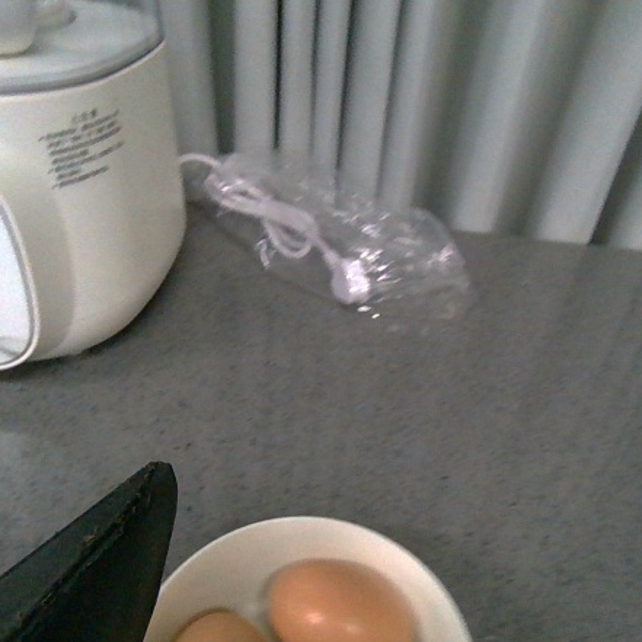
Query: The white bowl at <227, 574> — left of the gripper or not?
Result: Yep.
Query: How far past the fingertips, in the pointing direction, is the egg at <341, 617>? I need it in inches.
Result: 2.3
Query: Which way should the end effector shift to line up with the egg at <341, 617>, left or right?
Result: left
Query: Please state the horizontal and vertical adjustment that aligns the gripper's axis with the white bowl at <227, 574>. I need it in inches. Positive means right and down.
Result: -2.2, 4.5
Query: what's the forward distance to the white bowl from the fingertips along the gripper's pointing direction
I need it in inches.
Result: 2.8
